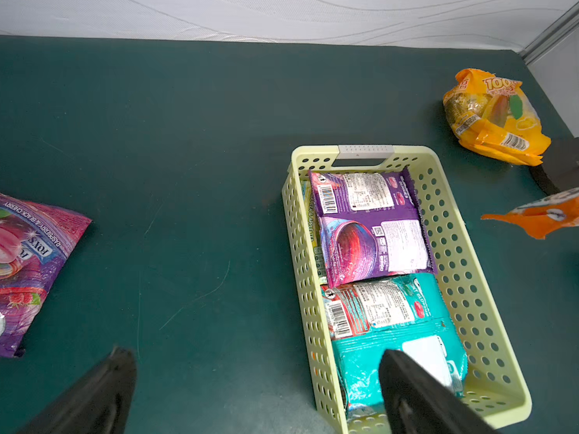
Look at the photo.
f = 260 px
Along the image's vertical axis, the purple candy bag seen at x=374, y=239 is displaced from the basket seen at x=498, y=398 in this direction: up.
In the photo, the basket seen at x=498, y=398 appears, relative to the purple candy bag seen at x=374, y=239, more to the right.
